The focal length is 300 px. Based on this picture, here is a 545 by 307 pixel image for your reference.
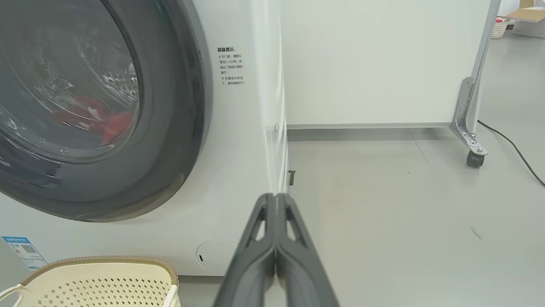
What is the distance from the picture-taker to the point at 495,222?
2.300 feet

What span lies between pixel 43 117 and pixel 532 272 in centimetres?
95.9

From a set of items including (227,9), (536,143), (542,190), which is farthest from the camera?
(536,143)

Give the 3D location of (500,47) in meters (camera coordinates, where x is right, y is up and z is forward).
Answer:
(1.558, 0.723, 2.073)

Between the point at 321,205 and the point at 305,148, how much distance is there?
319 millimetres

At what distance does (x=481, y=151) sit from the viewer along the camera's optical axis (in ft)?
2.859

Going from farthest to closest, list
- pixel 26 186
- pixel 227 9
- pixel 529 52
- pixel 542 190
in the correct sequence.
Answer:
pixel 529 52, pixel 542 190, pixel 26 186, pixel 227 9

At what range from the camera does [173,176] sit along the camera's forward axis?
15.48 inches

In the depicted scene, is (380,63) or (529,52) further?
(529,52)

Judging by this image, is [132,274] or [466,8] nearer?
[132,274]

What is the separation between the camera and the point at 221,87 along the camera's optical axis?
0.374m

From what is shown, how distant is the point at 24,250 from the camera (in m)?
0.576

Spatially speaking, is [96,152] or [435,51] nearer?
[96,152]

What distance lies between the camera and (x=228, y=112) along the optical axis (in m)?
0.391

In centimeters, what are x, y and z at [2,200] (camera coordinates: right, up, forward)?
(-49.1, -8.4, 50.5)

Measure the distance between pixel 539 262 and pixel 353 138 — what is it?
2.103 ft

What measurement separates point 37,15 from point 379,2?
788 mm

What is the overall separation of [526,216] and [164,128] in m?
0.842

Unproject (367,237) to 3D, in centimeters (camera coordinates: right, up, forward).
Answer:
(22.1, -19.6, 68.6)

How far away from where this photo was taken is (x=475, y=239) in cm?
66.2

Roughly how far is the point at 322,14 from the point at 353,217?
56.9cm

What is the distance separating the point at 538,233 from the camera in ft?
2.162

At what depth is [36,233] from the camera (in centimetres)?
54.4
